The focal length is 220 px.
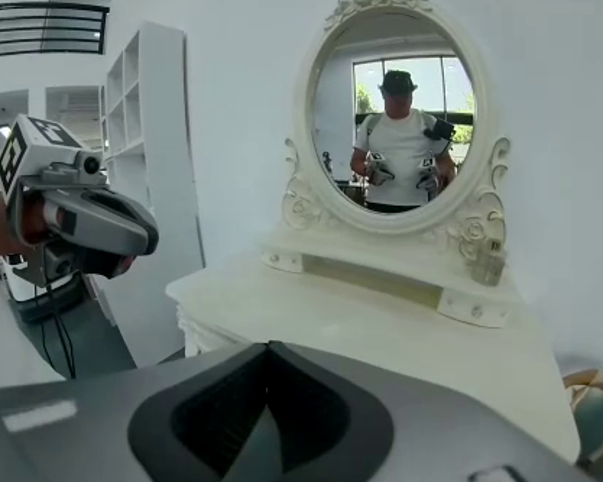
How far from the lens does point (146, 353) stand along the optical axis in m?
1.036

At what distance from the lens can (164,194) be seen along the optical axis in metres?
1.009

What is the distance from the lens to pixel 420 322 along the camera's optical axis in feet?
1.590

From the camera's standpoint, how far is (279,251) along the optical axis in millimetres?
712

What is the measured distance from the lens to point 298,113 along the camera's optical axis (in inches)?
25.81

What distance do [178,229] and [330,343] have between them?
3.502 feet

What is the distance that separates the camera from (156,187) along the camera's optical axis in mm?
965

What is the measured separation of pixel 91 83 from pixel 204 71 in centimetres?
233.5

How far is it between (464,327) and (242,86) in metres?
1.099

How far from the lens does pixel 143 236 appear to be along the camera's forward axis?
13.9 cm

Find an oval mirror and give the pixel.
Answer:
[394,123]

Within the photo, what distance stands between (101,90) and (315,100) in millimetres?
1772

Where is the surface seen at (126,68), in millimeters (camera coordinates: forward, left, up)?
(829, 985, 1032)

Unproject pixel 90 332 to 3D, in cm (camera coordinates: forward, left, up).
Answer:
(116.8, 162.9, -73.5)

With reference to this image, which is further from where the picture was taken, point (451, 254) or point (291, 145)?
point (291, 145)

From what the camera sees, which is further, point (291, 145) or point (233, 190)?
point (233, 190)

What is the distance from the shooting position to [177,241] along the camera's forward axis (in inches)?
44.34

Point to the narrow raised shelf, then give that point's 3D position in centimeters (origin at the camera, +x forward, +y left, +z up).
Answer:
(386, 280), at (66.6, -26.7, -12.0)
